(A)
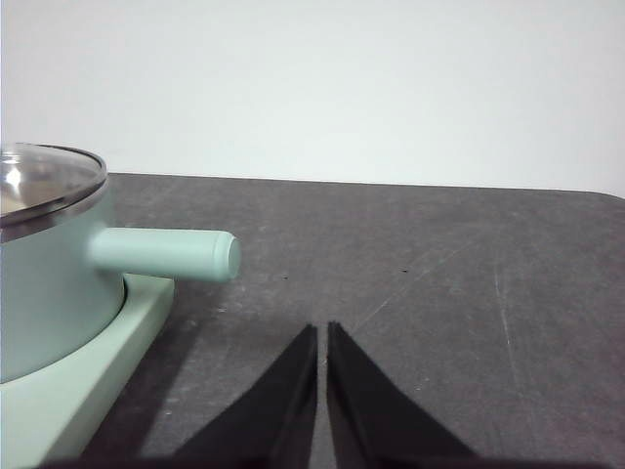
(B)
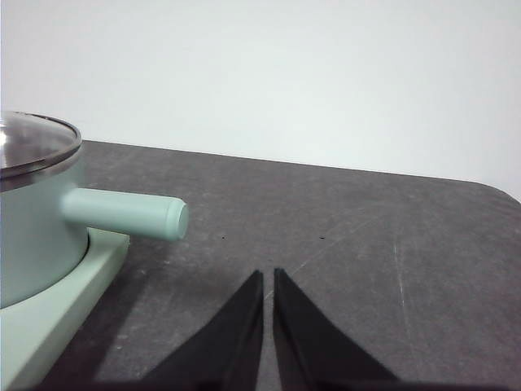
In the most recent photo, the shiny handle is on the left.
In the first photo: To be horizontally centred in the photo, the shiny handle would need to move right.
